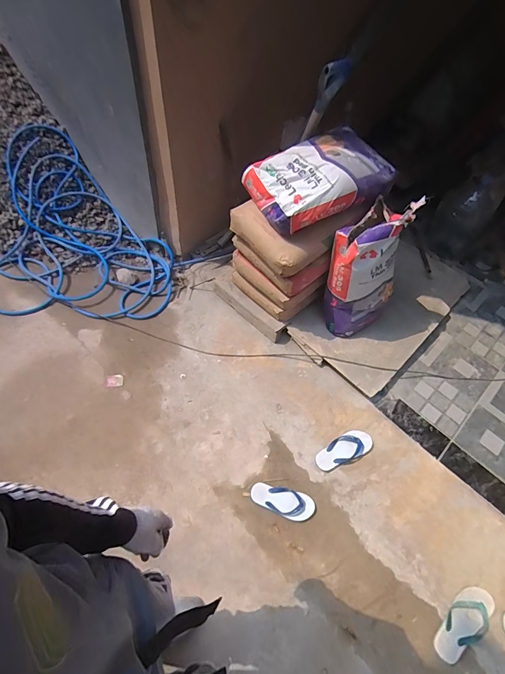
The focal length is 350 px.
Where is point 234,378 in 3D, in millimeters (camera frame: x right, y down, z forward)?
(-90, 205, 1730)

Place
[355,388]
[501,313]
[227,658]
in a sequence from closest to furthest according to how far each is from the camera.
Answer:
1. [227,658]
2. [355,388]
3. [501,313]

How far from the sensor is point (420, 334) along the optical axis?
6.046 ft

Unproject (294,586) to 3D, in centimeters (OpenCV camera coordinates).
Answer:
(15.3, 91.0, 127.3)

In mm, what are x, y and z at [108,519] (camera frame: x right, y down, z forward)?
(-215, 273, 523)

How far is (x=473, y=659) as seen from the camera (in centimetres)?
118.4

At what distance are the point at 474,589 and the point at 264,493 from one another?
32.35 inches

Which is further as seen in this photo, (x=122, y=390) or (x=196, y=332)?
(x=196, y=332)

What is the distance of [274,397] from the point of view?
168.9cm

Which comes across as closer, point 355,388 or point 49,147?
point 355,388

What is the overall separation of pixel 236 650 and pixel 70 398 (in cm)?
120.6

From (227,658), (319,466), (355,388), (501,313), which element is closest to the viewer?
(227,658)

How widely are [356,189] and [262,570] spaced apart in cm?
148.8

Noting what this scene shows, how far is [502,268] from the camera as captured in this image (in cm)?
231.2

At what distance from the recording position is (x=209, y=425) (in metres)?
1.606

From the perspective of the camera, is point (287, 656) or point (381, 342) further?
point (381, 342)

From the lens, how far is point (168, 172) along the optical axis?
1.948 metres

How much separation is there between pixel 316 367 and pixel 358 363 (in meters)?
0.202

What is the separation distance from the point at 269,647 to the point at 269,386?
3.177ft

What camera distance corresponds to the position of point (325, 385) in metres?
1.690

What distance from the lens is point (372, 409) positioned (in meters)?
1.631

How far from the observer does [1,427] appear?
1.578 meters

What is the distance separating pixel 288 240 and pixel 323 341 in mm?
577
